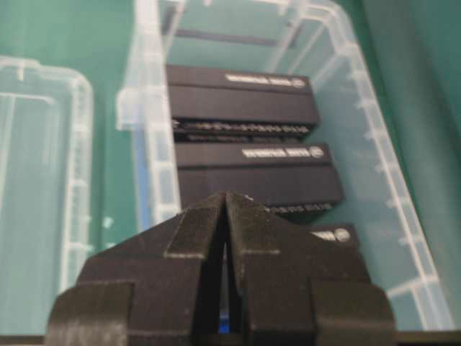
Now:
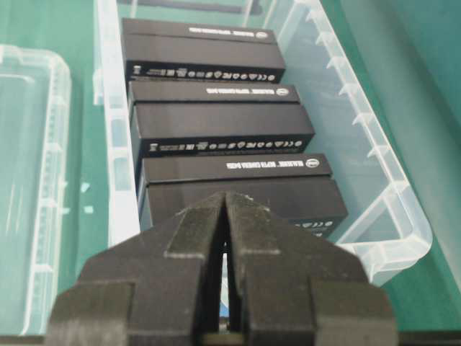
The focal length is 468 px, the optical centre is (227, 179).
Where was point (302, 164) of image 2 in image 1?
[335, 238]
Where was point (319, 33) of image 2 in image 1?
[360, 98]
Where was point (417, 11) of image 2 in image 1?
[442, 42]
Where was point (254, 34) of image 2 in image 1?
[291, 83]
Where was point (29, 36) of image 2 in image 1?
[49, 46]
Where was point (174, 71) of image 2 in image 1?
[211, 124]
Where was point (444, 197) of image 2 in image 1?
[450, 239]
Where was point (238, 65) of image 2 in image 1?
[273, 120]
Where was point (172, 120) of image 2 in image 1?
[212, 189]
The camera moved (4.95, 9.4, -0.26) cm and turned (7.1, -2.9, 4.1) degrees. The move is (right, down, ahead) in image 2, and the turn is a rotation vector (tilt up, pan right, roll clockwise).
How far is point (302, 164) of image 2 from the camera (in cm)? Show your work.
Match in image 1: (335, 238)
Lens distortion: small
Without the rotation = (335, 238) rotated by (-7.1, 2.9, -4.1) degrees = (369, 290)
Shift in y = 290 - 164 = 126 px
Pixels from centre = 290 - 179 = 111 px
Depth = (focal length · move down - pixels from centre · move ahead) / shift = (468 · 9.4 - 111 · (-0.26)) / 126 = (4399.2 - (-28.86)) / 126 = 4428.06 / 126 = 35.1 cm
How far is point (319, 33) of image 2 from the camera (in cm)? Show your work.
Match in image 1: (360, 98)
Lens distortion: small
Without the rotation = (360, 98) rotated by (-7.1, 2.9, -4.1) degrees = (380, 146)
Shift in y = 146 - 33 = 113 px
Pixels from centre = 146 - 179 = -33 px
Depth = (focal length · move down - pixels from centre · move ahead) / shift = (468 · 9.4 - (-33) · (-0.26)) / 113 = (4399.2 - 8.58) / 113 = 4390.62 / 113 = 38.9 cm
